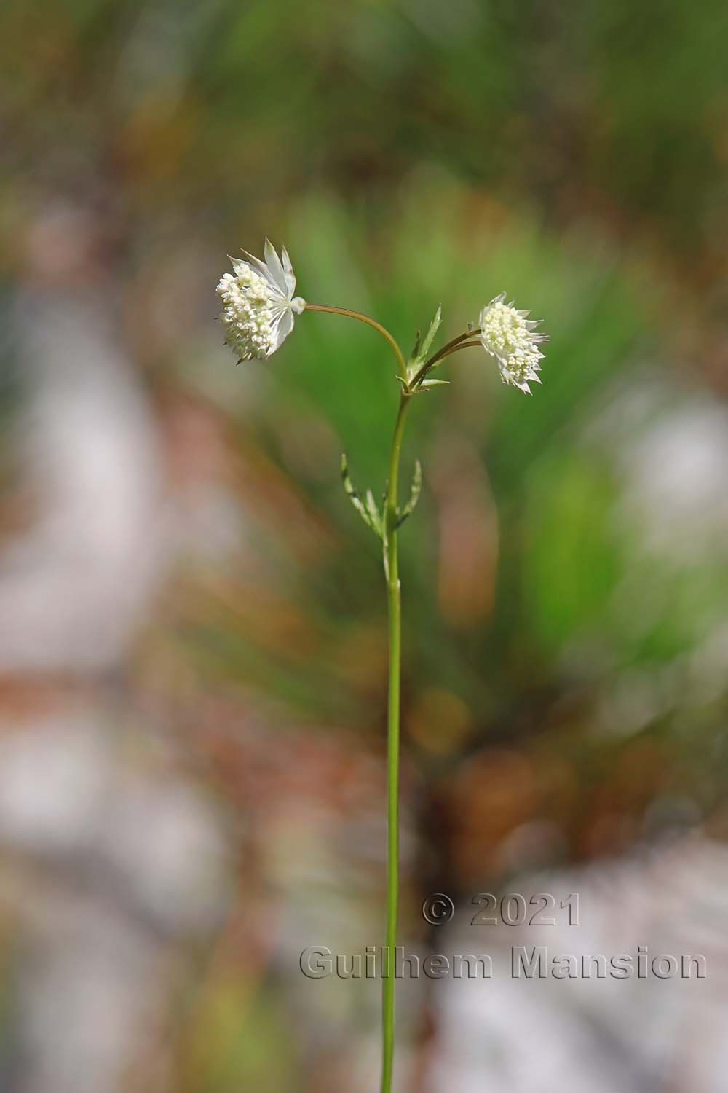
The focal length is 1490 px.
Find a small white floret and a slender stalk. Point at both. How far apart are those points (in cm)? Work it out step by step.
Small white floret: at (259, 303), depth ~ 18.7 cm
Slender stalk: at (370, 323), depth ~ 17.8 cm
Difference in the image plane ~ 1.5 cm
Depth difference = 18.7 - 17.8 = 0.9 cm
Total distance = sqrt(difference in the image plane**2 + depth difference**2) = sqrt(1.5**2 + 0.9**2) = 1.7 cm
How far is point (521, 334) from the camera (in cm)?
18.5
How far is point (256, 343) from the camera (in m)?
0.183
